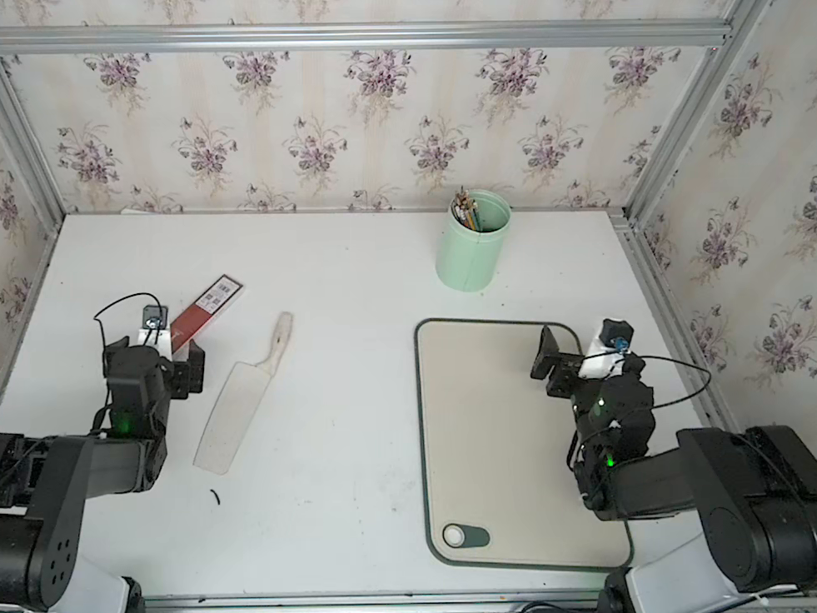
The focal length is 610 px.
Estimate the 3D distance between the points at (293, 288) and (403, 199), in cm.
31.4
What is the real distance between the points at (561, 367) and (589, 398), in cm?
5.1
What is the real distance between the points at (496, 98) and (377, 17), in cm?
27.1
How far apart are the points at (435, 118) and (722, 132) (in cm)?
48.2
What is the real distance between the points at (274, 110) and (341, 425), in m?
0.56
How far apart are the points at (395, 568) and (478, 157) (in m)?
0.76
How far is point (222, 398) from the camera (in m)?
0.97
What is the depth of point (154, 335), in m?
0.81
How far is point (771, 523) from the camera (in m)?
0.46
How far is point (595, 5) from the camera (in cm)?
96.6
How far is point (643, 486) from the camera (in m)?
0.64
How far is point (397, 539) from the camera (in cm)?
83.3
